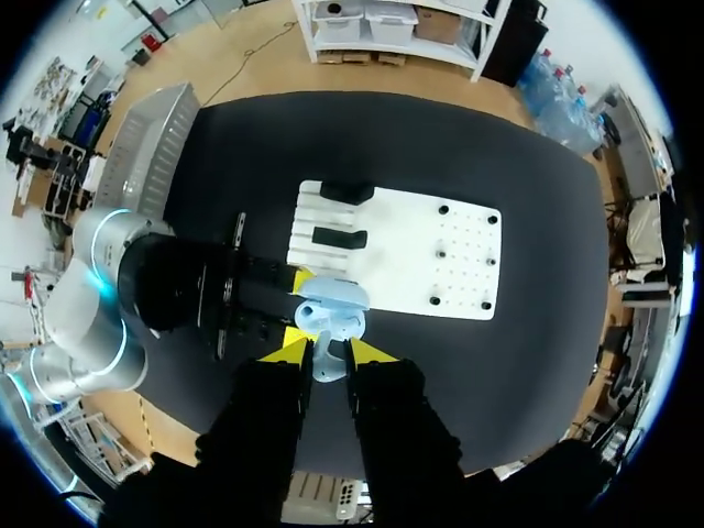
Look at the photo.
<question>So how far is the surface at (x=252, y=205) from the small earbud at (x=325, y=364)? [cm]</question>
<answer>About 28.8 cm</answer>
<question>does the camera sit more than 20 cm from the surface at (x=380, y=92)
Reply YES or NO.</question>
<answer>YES</answer>
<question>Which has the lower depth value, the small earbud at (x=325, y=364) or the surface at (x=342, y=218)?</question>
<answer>The small earbud at (x=325, y=364)</answer>
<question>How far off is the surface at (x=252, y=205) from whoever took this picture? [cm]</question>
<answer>About 32.6 cm</answer>
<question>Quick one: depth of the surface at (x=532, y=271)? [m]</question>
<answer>About 0.269 m</answer>
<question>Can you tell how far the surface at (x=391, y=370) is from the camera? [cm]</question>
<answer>About 8.2 cm</answer>
